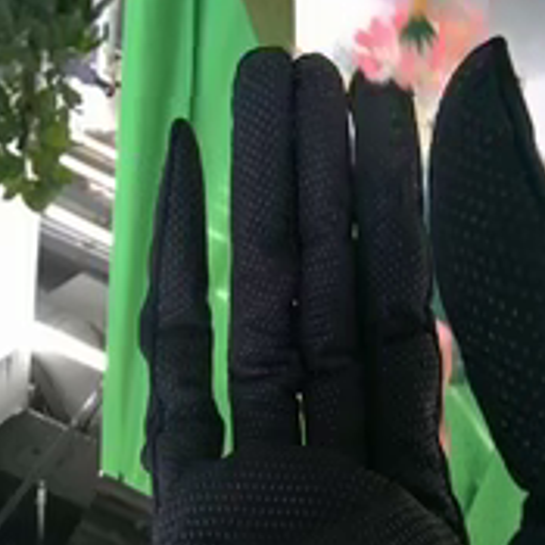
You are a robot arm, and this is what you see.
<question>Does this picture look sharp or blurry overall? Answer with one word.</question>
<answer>Blurry</answer>
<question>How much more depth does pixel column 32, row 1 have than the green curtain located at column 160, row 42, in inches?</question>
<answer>55.8 inches</answer>
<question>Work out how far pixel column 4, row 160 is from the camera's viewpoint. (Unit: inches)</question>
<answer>107.3 inches</answer>
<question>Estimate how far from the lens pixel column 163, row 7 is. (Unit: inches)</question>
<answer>44.3 inches</answer>
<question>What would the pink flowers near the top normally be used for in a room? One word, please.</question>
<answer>Decoration</answer>
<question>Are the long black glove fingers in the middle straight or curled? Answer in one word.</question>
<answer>Straight</answer>
